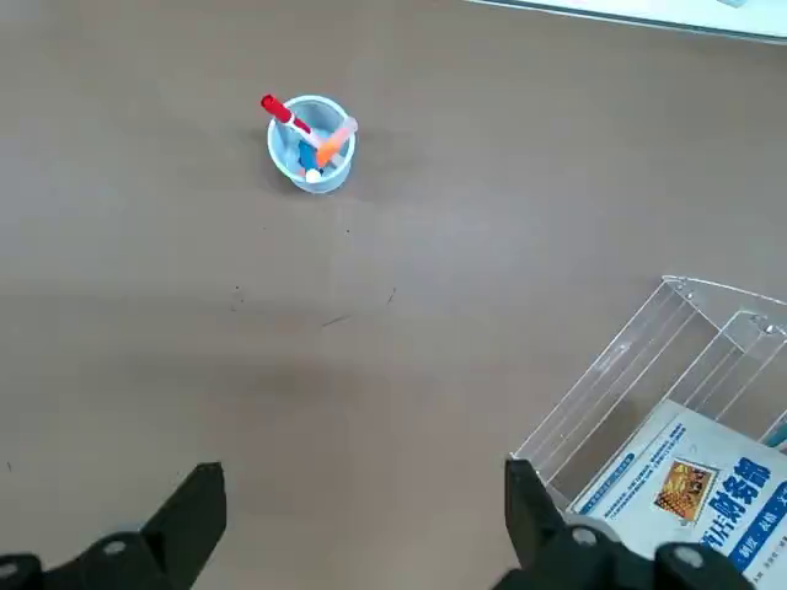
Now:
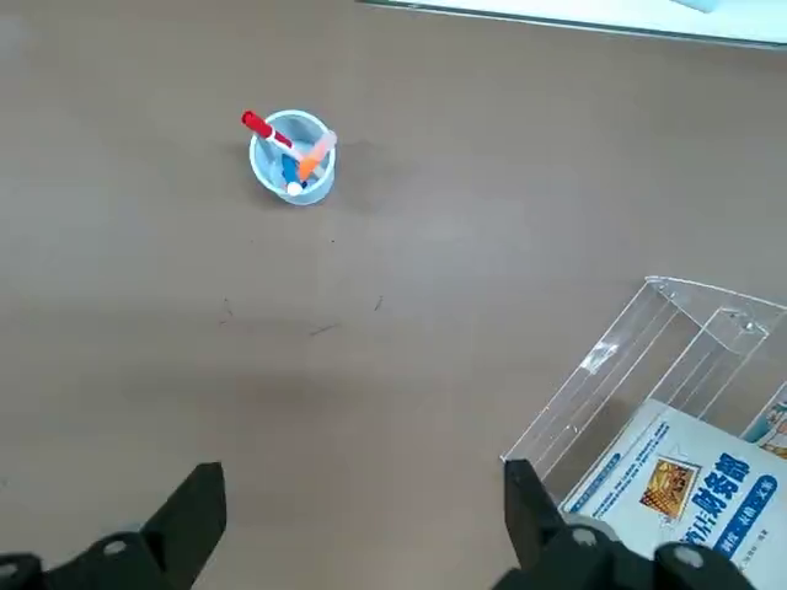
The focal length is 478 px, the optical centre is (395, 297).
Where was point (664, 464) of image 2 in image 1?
[680, 466]
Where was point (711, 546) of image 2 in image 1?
[728, 551]
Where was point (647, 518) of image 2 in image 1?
[661, 520]
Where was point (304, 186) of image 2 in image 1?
[321, 173]
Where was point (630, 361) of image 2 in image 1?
[644, 362]
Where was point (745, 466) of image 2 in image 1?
[766, 471]
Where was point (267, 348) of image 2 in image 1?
[278, 337]
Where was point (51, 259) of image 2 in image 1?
[64, 241]
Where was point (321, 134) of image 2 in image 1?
[341, 121]
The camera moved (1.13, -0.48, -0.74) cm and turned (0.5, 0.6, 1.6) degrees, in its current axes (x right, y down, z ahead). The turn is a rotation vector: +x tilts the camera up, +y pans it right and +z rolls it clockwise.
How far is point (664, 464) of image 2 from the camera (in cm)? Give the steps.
Same point in image 1: (680, 466)
Lens distortion: small
Corrected for the turn = (680, 466) rotated by (-0.5, -0.6, -1.6) degrees = (679, 462)
Parallax in x = 679 - 664 = 15 px
Pixels from centre = 679 - 395 = 284 px
Depth = (focal length × move right - pixels from centre × move ahead) / parallax = (478 × 1.13 - 284 × (-0.74)) / 15 = (540.14 - (-210.16)) / 15 = 750.3 / 15 = 50.0 cm
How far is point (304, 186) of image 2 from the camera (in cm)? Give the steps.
Same point in image 1: (321, 173)
Lens distortion: small
Corrected for the turn = (321, 173) rotated by (-0.5, -0.6, -1.6) degrees = (313, 179)
Parallax in x = 313 - 304 = 9 px, too small to triangulate
Estimated depth ≈ 57.5 cm
